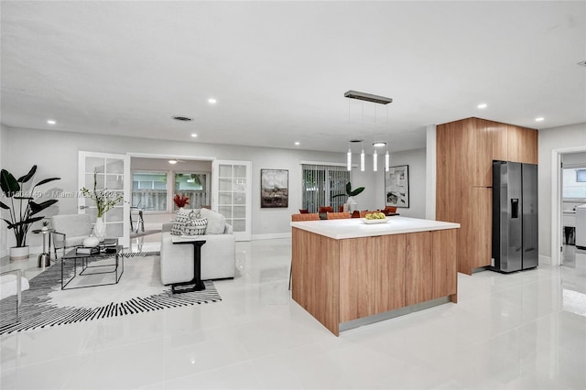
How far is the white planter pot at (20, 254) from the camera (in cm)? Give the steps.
Edge pixels: (10, 253), (29, 253)
Actual size ~ 34.5 cm
Size in pixels = 29 - 10 = 19 px
Focal length ~ 280 px
Depth = focal length * actual size / size in pixels = 280 * 34.5 / 19 = 508.4 cm
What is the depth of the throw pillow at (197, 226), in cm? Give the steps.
Edge pixels: (184, 226), (207, 226)
Actual size ~ 32.6 cm
Size in pixels = 207 - 184 = 23 px
Depth = focal length * actual size / size in pixels = 280 * 32.6 / 23 = 396.9 cm
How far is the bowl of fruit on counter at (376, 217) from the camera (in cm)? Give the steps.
Edge pixels: (361, 220), (388, 218)
Actual size ~ 32.3 cm
Size in pixels = sqrt((388 - 361)**2 + (220 - 218)**2) = 27 px
Depth = focal length * actual size / size in pixels = 280 * 32.3 / 27 = 335.0 cm
